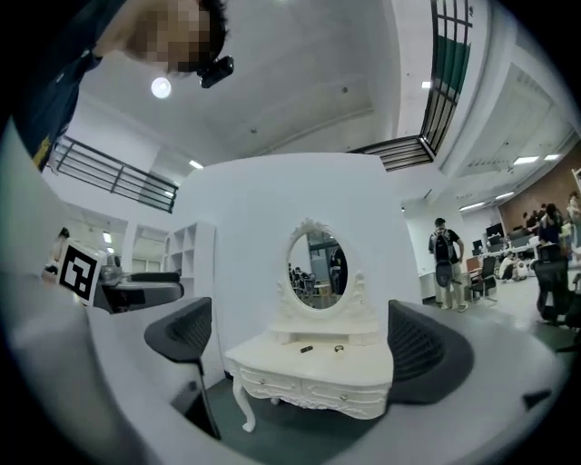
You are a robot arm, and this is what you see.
The range from the camera to the point at column 218, row 211 is 5.9 ft.
The range from the camera to the point at column 265, row 279 is 3.9 ft.
The range from the camera to the point at column 175, row 251 is 5.6 ft.
The range from the camera to the point at column 255, row 209 is 4.7 ft.
